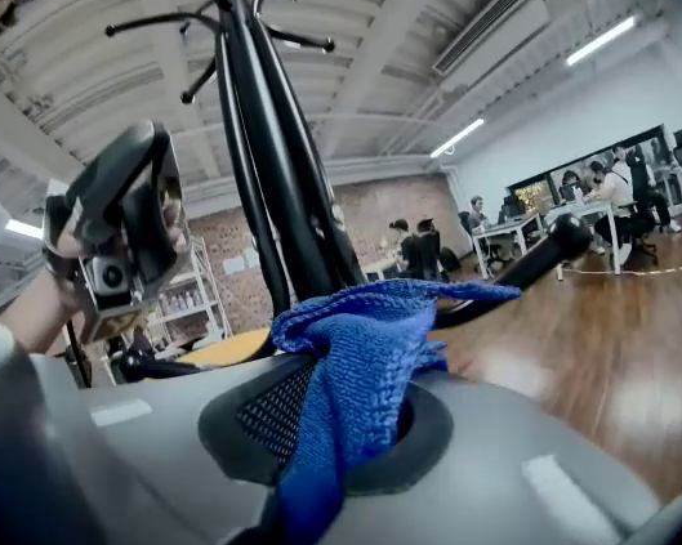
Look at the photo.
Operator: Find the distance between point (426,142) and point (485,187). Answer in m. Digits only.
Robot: 1.75
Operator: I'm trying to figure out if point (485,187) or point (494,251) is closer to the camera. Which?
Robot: point (494,251)
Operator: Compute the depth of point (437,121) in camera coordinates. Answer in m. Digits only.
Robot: 2.50
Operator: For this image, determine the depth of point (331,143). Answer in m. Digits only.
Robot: 2.53
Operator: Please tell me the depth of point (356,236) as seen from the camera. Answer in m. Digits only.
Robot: 3.57
